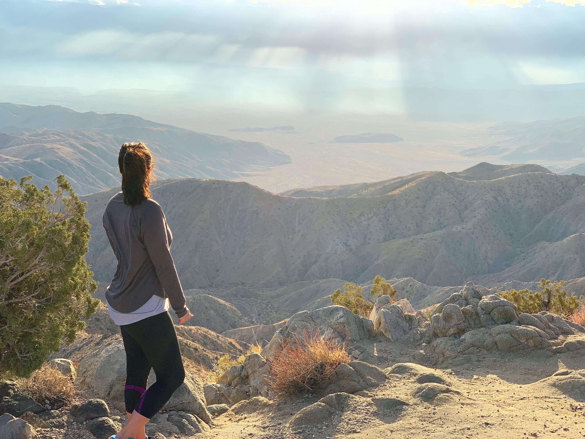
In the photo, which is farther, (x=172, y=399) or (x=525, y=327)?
(x=525, y=327)

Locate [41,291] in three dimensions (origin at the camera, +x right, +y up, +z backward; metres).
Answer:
(-2.94, -0.84, -5.48)

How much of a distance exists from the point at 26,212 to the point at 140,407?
324 centimetres

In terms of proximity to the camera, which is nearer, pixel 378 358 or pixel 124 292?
pixel 124 292

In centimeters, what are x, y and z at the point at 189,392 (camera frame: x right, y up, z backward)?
(-133, -224, -605)

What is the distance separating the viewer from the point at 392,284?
36.7m

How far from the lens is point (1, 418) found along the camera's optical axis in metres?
4.52

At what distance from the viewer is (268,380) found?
670cm

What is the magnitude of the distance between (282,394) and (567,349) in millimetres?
5034

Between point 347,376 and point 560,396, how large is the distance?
258cm

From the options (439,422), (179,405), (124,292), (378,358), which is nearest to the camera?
(124,292)

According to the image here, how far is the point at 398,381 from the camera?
244 inches

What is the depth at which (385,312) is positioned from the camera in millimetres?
9859

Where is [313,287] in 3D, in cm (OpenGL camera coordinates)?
(190, -626, -4334)

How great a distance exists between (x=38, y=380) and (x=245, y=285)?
4544 centimetres

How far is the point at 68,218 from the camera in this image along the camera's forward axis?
581 cm

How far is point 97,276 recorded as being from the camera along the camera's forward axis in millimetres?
53031

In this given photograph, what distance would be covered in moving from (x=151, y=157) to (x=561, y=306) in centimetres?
1298

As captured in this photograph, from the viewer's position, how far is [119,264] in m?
3.43

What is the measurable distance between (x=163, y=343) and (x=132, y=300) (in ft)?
1.34

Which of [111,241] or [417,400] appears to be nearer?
[111,241]

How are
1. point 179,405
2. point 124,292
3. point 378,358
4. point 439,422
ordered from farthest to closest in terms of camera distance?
1. point 378,358
2. point 179,405
3. point 439,422
4. point 124,292

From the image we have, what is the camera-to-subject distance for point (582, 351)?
7.71m
